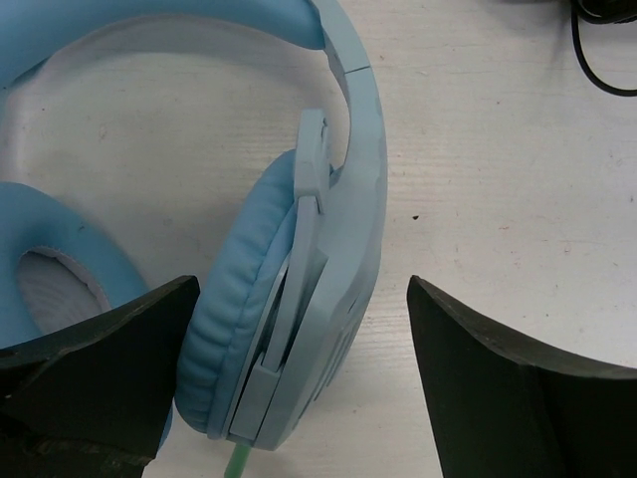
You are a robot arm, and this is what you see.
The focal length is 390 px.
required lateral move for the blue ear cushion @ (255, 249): left
